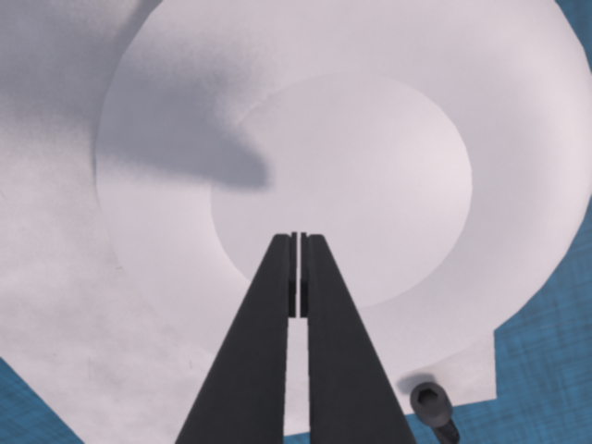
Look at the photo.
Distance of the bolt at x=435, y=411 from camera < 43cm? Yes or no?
yes

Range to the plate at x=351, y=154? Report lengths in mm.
approximately 162mm

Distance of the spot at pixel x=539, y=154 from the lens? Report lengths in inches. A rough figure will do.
approximately 6in

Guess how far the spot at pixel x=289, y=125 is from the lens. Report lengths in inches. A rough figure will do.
approximately 6in

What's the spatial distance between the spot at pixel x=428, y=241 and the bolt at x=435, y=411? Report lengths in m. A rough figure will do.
approximately 0.12m

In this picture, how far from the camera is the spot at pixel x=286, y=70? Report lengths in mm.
approximately 144mm

